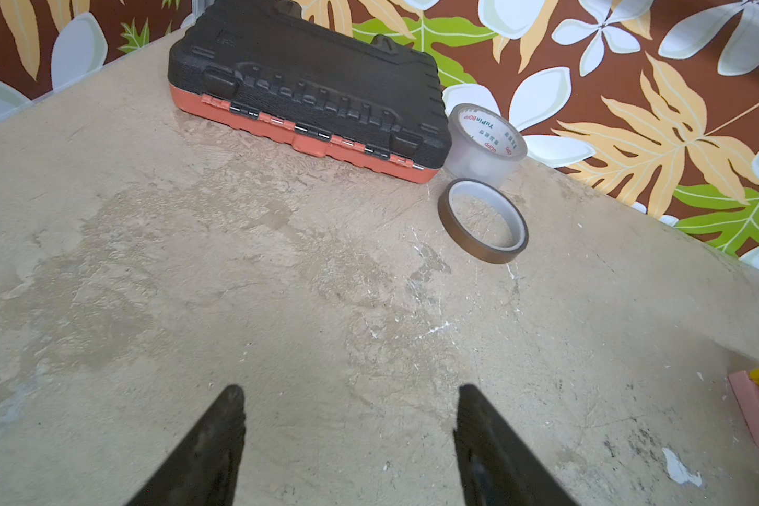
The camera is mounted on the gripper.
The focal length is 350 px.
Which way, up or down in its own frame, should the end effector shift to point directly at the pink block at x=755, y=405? Down
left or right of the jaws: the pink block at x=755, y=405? Right
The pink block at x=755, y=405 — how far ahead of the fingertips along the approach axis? Around 135 mm
